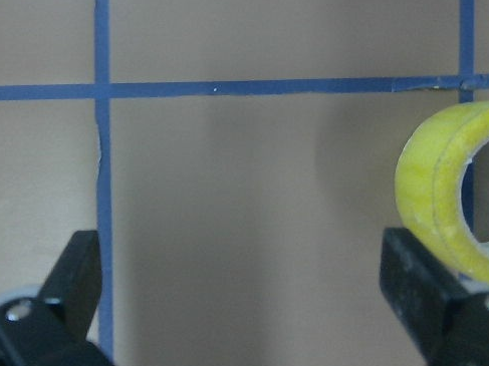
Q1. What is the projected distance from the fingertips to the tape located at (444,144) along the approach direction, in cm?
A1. 11.9 centimeters

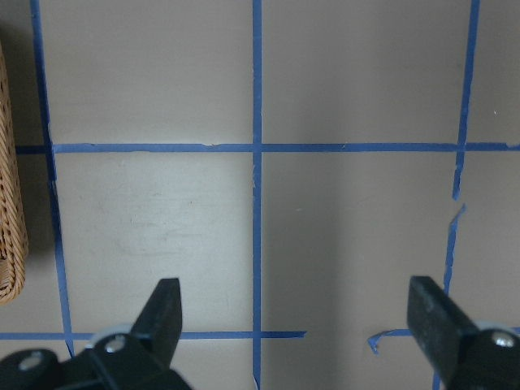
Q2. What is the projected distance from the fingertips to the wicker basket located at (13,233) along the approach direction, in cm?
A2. 21.6 centimeters

